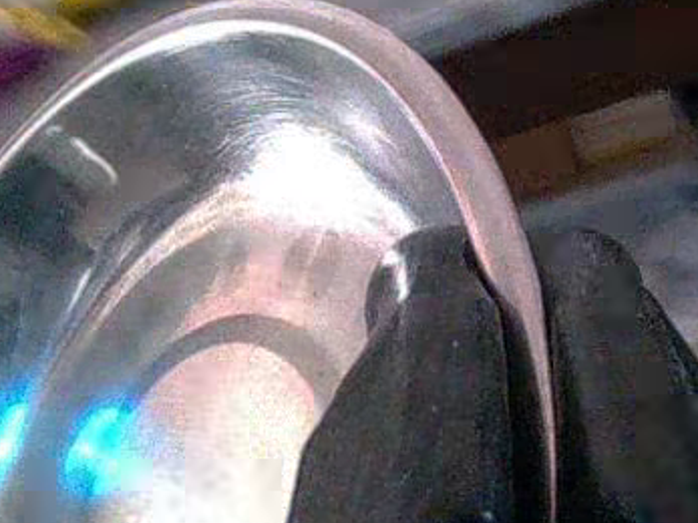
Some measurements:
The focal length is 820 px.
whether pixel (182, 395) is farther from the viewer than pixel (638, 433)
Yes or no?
yes
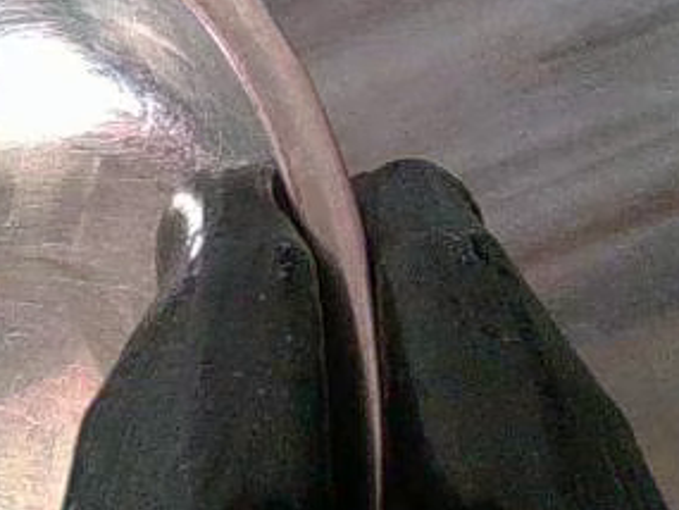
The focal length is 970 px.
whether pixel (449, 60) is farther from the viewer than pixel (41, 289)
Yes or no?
yes
